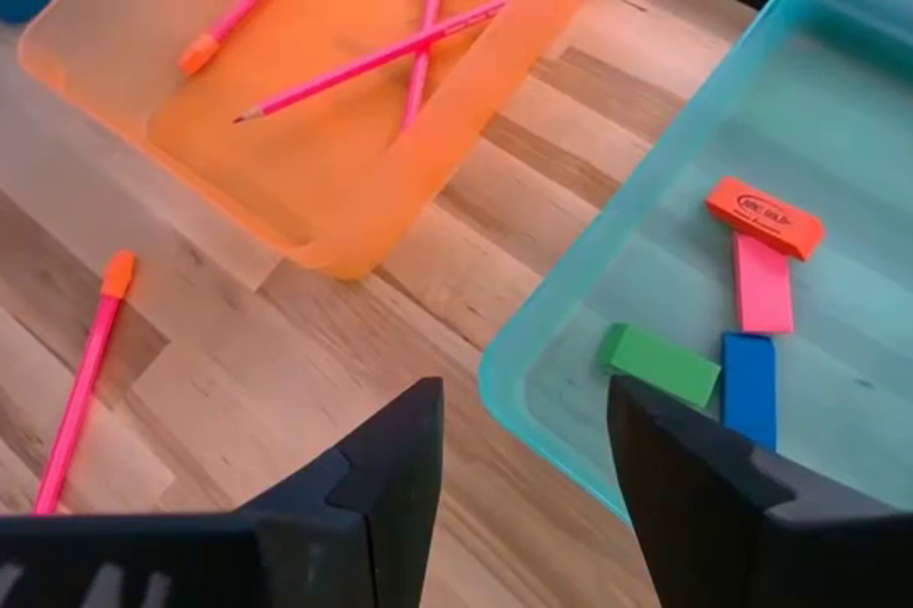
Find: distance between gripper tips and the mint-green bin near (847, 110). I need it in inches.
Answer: about 10.1 inches
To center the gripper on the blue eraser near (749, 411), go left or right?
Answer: right
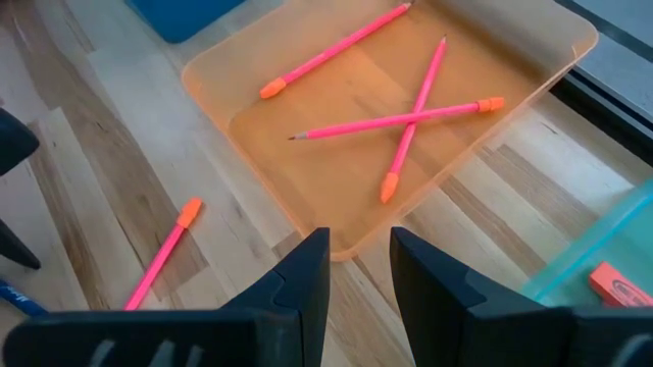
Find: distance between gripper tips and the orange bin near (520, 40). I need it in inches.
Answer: about 11.0 inches
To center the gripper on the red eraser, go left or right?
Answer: right
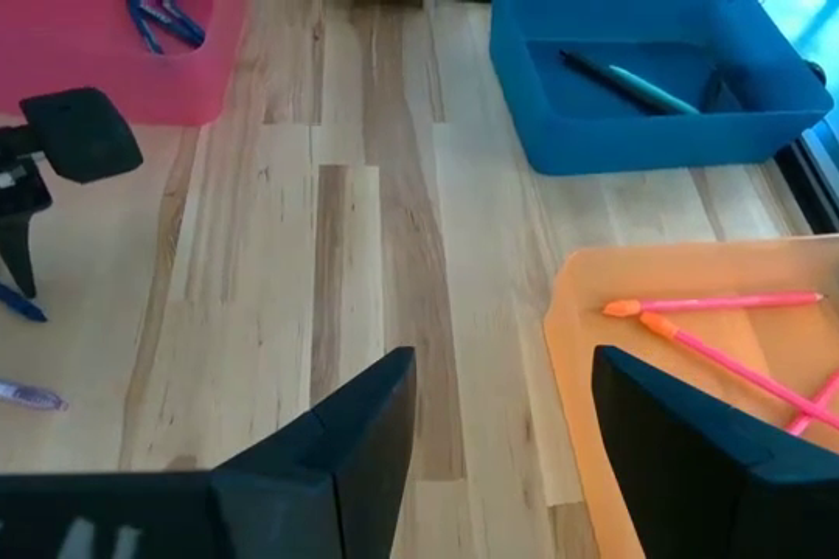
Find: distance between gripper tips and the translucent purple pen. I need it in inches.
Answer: about 11.5 inches
